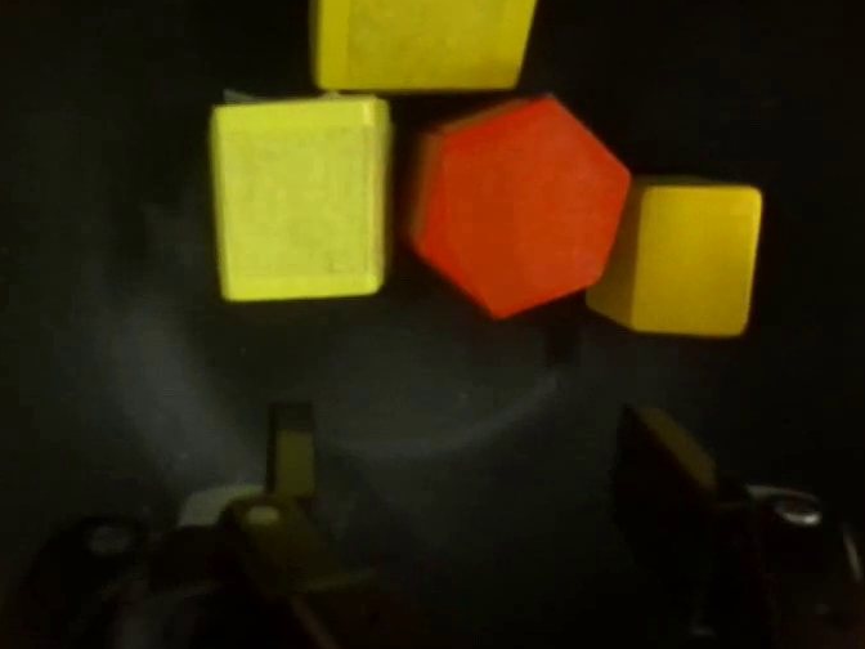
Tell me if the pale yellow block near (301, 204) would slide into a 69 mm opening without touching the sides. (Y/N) Y
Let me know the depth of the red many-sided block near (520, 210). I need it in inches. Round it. 7 in
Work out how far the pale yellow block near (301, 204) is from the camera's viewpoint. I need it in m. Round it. 0.17 m
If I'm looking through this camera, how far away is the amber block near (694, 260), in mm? 172 mm
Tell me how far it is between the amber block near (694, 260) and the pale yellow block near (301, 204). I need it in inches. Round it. 3 in
